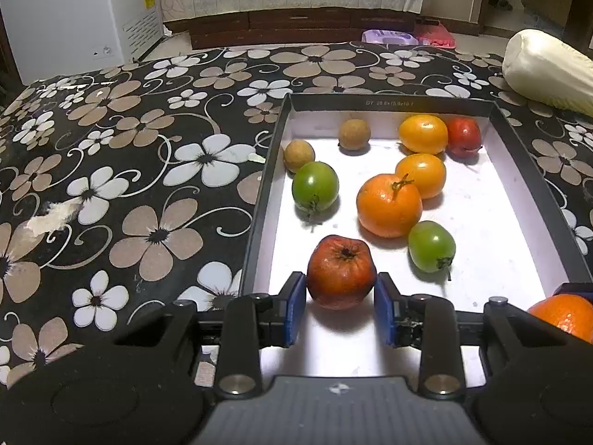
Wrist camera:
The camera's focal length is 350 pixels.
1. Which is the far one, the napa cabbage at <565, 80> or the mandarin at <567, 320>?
The napa cabbage.
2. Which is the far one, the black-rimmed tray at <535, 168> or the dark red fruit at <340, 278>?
The black-rimmed tray.
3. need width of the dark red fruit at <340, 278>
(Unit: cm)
3.1 cm.
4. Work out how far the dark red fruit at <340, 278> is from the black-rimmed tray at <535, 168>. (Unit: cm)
15.4 cm.
